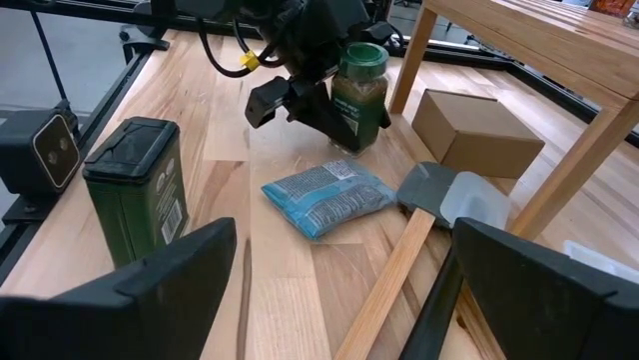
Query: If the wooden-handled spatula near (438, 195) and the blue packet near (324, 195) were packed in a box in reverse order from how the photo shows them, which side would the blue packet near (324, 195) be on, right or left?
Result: right
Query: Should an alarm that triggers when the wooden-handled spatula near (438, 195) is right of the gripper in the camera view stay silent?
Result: no
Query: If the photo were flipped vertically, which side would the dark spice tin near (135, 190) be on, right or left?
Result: left
